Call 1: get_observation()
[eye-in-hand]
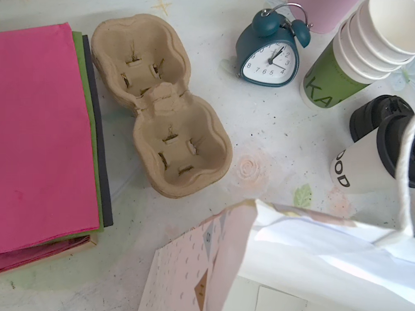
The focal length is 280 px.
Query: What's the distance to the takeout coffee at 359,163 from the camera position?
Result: 14.7 inches
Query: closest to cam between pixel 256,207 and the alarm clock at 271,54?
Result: pixel 256,207
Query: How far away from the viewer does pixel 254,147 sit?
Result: 16.2 inches
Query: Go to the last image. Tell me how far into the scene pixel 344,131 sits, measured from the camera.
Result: 18.4 inches
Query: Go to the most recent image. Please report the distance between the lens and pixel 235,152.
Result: 15.7 inches
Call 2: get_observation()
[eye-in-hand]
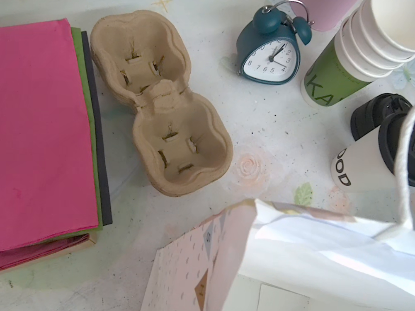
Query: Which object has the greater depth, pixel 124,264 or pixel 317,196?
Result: pixel 317,196
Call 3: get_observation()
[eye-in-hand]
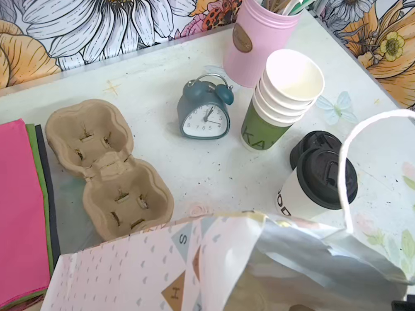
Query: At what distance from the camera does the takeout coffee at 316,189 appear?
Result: 14.5 inches
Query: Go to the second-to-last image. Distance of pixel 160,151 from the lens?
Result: 13.7 inches
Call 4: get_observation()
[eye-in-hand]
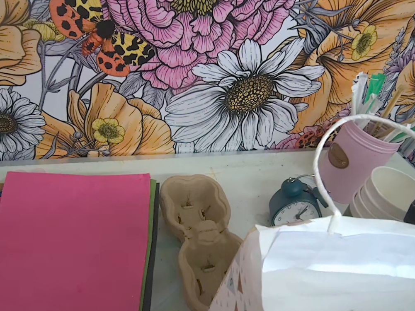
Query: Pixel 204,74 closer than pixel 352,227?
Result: no
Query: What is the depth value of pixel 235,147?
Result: 26.4 inches
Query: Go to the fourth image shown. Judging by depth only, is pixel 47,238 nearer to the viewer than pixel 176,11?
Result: yes
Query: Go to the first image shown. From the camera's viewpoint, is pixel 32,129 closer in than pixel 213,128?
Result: yes
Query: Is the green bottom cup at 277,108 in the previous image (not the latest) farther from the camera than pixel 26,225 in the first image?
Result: yes
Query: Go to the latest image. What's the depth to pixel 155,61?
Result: 19.1 inches
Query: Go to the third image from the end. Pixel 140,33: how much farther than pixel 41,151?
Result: 3.4 inches
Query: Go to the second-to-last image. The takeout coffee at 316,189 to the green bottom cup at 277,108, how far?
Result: 4.7 inches
